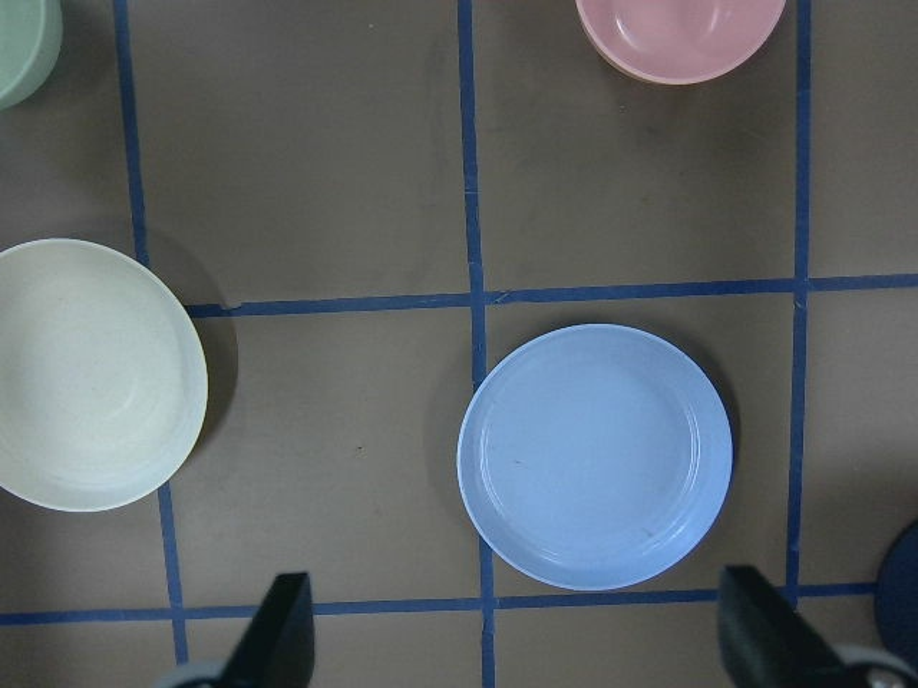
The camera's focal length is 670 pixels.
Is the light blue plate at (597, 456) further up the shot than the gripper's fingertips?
Yes.
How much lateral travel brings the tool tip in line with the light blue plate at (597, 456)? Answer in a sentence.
The lateral move that lines the hand up with the light blue plate is 0.09 m to the right.
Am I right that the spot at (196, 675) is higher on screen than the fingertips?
No.
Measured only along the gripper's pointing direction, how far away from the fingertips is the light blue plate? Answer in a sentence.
In the gripper's forward direction, the gap from the tips to the light blue plate measures 0.33 m.
